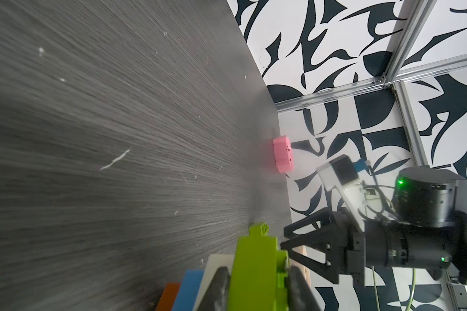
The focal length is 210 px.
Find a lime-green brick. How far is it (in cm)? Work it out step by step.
Location: (258, 306)
Endpoints: (229, 290), (286, 290)
Size in pixels = 286 − 229 = 57 px
Real size ≈ 2.1 cm
Depth = focal length × real size / size in pixels = 210 × 2.1 / 57 = 7.7 cm
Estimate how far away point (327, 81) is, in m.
0.779
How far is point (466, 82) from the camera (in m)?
0.712
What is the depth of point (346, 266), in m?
0.257
